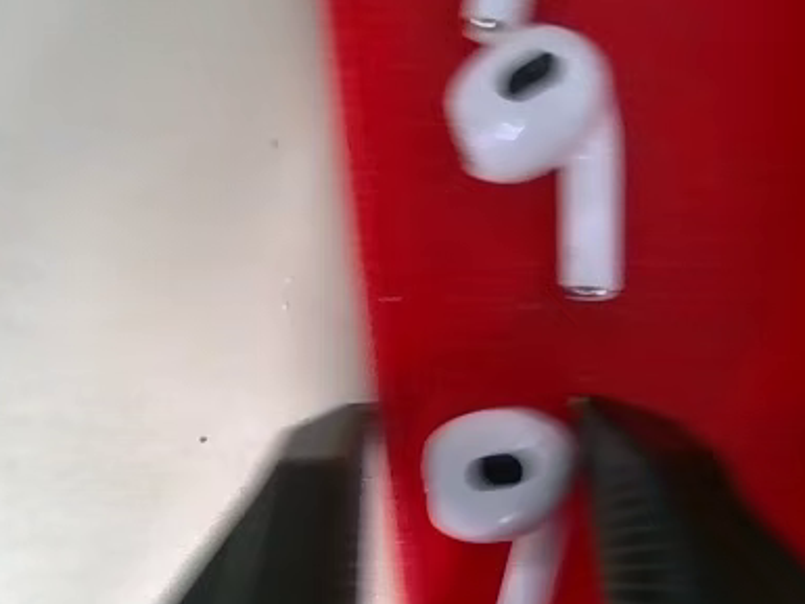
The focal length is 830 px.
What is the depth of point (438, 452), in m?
0.095
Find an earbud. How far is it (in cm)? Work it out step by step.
Position in the image: (532, 103)
Endpoints: (513, 33), (579, 297)
Size in the image = √((579 - 513)² + (297 - 33)²) = 272 px
Real size ≈ 3.2 cm
Distance = focal length × real size / size in the image = 830 × 3.2 / 272 = 9.8 cm
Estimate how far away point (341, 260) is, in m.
0.107
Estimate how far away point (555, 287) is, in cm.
10.3
